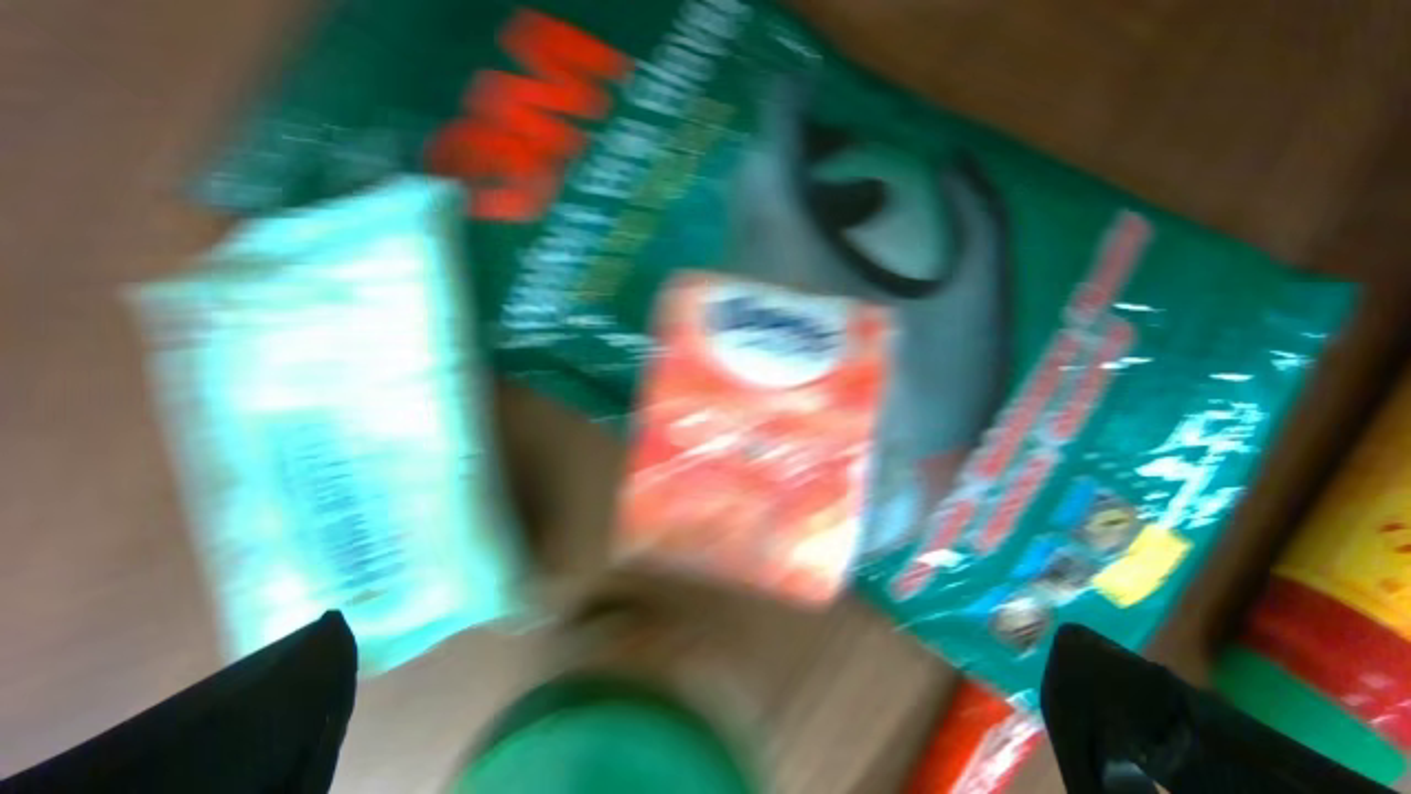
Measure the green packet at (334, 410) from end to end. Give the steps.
Actual size ≈ 12.3 cm
Edges: (290, 211), (391, 666)
Size in pixels = √((391 − 290)² + (666 − 211)²) = 466 px
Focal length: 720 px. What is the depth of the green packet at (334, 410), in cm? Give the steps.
Depth = focal length × actual size / size in pixels = 720 × 12.3 / 466 = 19.0 cm
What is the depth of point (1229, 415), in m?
0.18
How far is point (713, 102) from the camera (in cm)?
19.8
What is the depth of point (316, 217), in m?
0.18
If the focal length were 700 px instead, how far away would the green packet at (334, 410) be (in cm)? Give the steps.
Depth = focal length × actual size / size in pixels = 700 × 12.3 / 466 = 18.5 cm
